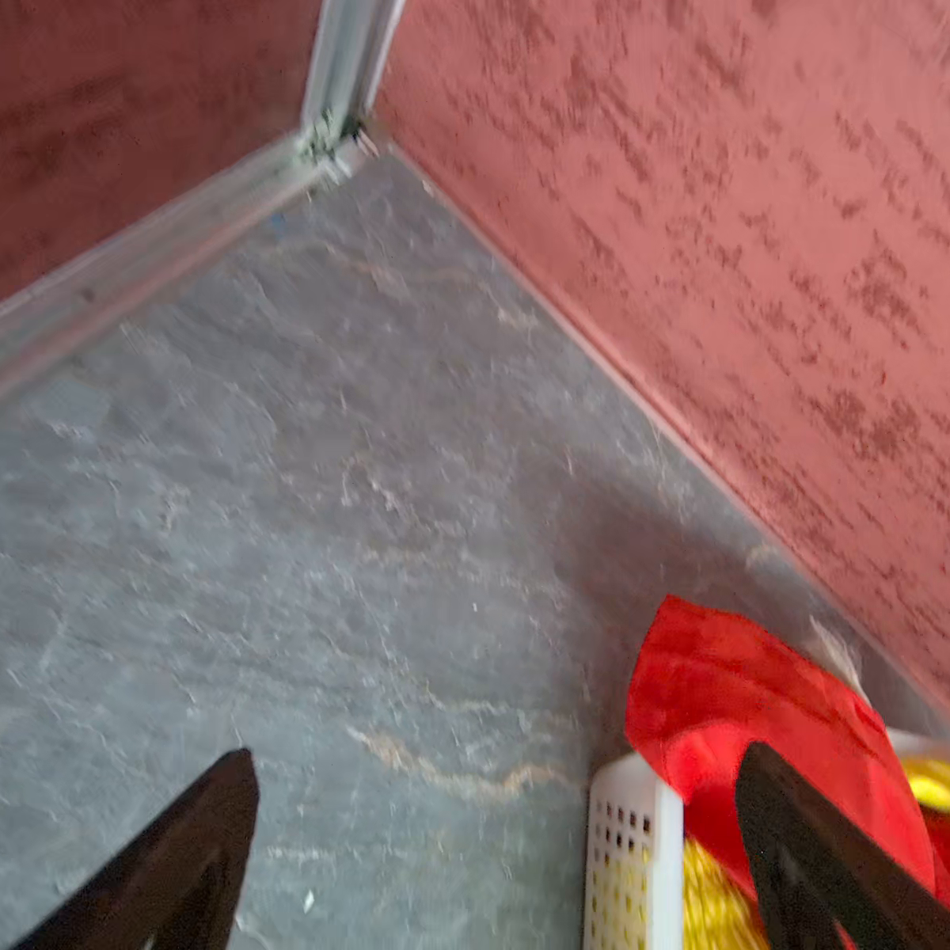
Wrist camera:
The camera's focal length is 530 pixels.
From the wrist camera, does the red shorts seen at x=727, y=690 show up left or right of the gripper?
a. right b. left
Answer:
a.
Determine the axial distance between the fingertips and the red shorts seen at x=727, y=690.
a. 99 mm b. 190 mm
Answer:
a.
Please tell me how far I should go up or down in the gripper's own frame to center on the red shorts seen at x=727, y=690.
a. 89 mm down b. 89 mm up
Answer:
a.
